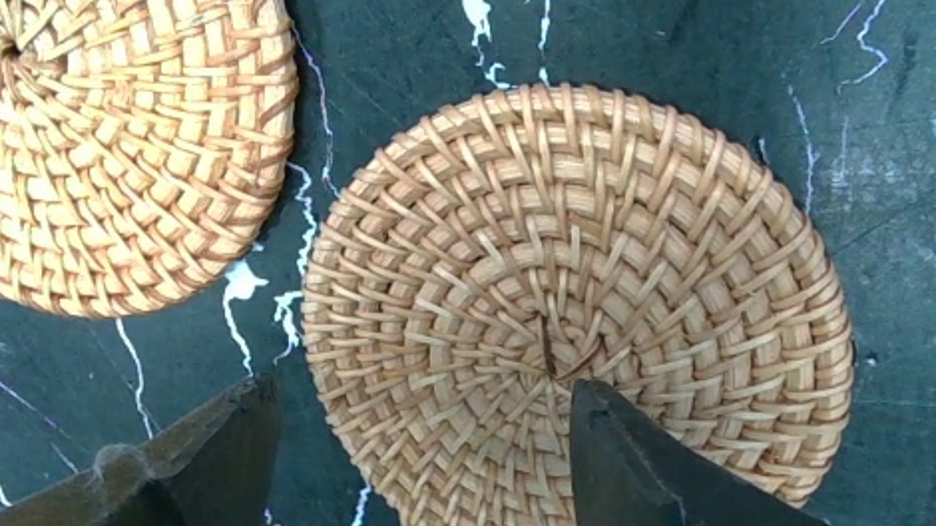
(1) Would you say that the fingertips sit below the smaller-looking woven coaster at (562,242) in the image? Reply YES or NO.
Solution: YES.
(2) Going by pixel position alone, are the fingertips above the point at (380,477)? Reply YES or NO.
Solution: YES.
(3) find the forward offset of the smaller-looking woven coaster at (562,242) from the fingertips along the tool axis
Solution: 0.010 meters.
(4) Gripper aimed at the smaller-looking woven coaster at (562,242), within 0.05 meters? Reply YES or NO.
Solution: YES.
